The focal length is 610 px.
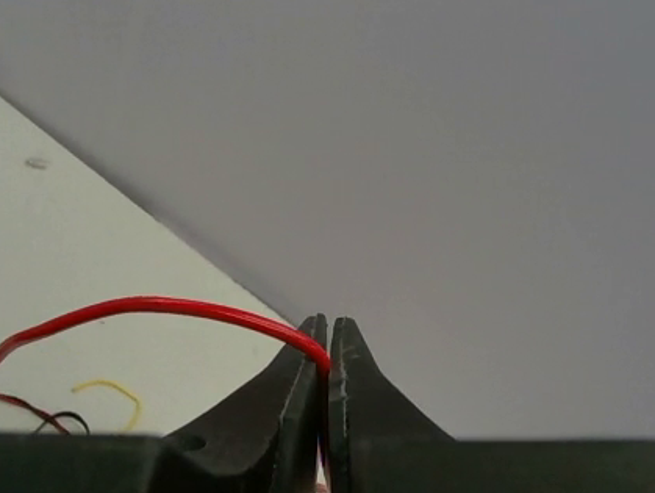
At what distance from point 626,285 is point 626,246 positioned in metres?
0.04

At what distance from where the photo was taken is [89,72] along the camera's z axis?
2.567 feet

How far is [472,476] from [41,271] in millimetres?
745

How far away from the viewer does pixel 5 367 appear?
0.61 metres

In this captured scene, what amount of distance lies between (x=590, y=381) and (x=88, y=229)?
60.9cm

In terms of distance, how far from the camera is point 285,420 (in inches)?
3.39

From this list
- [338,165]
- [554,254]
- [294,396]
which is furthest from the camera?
[338,165]

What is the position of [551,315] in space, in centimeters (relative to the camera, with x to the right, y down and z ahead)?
(22.6, 7.0, 60.6)

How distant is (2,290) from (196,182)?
0.25 m

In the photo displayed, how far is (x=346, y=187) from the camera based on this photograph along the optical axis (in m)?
0.67

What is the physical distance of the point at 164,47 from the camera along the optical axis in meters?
0.71

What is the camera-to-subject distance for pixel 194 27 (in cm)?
67.5

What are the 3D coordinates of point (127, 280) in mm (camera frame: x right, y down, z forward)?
(-237, 41, 738)

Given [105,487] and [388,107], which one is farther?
[388,107]

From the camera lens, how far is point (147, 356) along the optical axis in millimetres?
677

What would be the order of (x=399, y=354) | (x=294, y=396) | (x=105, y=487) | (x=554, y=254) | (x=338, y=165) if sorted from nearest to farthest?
(x=105, y=487), (x=294, y=396), (x=554, y=254), (x=338, y=165), (x=399, y=354)

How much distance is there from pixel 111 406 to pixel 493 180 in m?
0.44

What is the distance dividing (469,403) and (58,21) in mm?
678

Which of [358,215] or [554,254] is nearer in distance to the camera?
[554,254]

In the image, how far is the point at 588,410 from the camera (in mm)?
629

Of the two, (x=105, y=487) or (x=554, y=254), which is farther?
(x=554, y=254)

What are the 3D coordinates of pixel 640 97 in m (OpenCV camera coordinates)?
(0.252, -0.120, 0.484)

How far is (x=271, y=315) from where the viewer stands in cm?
79.0
